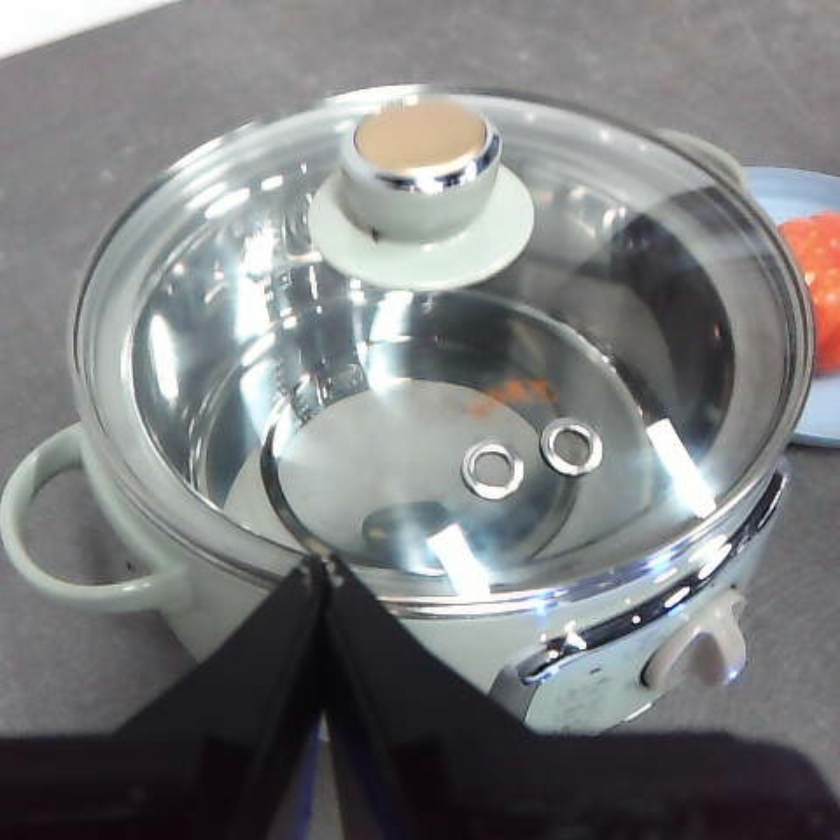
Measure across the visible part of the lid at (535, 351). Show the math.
Real span ≈ 23.3 cm
Edges: (76, 317), (807, 372)
Span in pixels = √((807 − 76)² + (372 − 317)²) = 733 px
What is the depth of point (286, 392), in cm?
35.7
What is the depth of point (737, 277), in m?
0.268
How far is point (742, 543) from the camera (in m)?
0.216
